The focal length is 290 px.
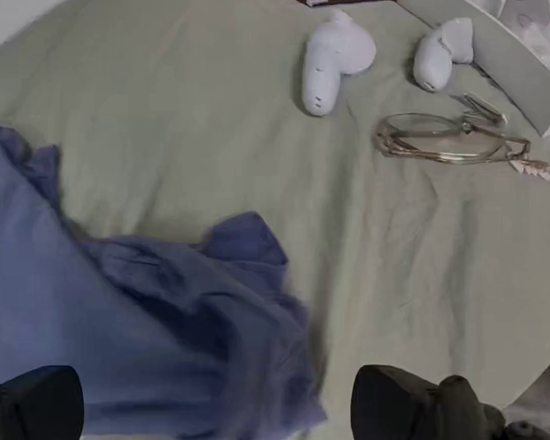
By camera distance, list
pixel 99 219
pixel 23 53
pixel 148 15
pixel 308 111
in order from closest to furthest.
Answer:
pixel 99 219, pixel 308 111, pixel 148 15, pixel 23 53

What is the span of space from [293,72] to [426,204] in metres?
0.17

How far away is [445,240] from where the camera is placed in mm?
179

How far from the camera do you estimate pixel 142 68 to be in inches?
11.35

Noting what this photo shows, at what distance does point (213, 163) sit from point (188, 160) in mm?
21

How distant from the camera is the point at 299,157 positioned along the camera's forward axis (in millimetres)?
214

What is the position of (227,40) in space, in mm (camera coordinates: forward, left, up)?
(297, 45, 211)

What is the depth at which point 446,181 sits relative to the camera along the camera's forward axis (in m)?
0.20

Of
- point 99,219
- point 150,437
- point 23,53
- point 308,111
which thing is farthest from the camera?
point 23,53

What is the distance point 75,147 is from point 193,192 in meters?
0.15

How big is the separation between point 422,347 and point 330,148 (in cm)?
15.0

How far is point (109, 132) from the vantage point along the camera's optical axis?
0.800 feet

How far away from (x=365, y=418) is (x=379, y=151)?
7.02 inches

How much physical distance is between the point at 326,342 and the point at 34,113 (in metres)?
0.44

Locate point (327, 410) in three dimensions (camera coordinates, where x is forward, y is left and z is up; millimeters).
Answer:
(138, -34, -104)

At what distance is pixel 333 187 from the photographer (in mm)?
201

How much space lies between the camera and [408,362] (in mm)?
148

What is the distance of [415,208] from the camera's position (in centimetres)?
19.0

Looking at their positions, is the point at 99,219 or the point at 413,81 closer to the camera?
the point at 99,219

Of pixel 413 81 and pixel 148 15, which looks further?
pixel 148 15

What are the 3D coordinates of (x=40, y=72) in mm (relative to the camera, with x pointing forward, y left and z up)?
(340, 379, 267)

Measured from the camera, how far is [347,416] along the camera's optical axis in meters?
0.14

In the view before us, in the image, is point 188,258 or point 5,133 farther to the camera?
point 5,133
